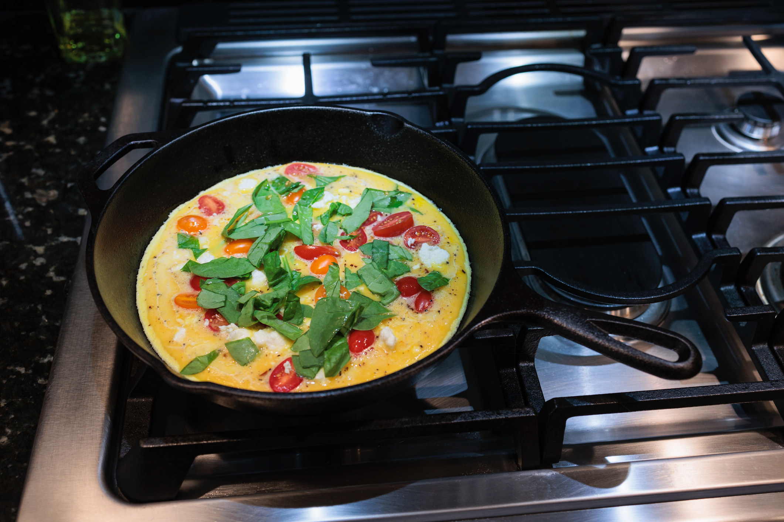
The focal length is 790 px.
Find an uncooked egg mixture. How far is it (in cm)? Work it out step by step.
Location: (301, 280)
Endpoints: (136, 294), (468, 264)
Span in pixels = sqrt((468 - 136)**2 + (294 - 264)**2) = 333 px
Physical span ~ 26.9 cm
Depth = focal length * physical span / span in pixels = 790 * 26.9 / 333 = 63.8 cm
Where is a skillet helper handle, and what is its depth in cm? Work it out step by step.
Location: (110, 160)
Endpoints: (81, 194), (180, 131)
Span in pixels = sqrt((180 - 81)**2 + (194 - 131)**2) = 117 px
Physical span ~ 9.1 cm
Depth = focal length * physical span / span in pixels = 790 * 9.1 / 117 = 61.4 cm
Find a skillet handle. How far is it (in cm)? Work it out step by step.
Location: (590, 329)
Endpoints: (491, 296), (701, 364)
Span in pixels = sqrt((701 - 491)**2 + (364 - 296)**2) = 221 px
Physical span ~ 14.4 cm
Depth = focal length * physical span / span in pixels = 790 * 14.4 / 221 = 51.5 cm
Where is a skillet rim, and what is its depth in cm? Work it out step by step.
Location: (298, 396)
Endpoints: (97, 305), (505, 271)
Span in pixels = sqrt((505 - 97)**2 + (305 - 271)**2) = 409 px
Physical span ~ 26.0 cm
Depth = focal length * physical span / span in pixels = 790 * 26.0 / 409 = 50.2 cm
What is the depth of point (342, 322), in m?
0.58
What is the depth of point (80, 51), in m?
0.88
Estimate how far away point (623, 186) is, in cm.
75.3
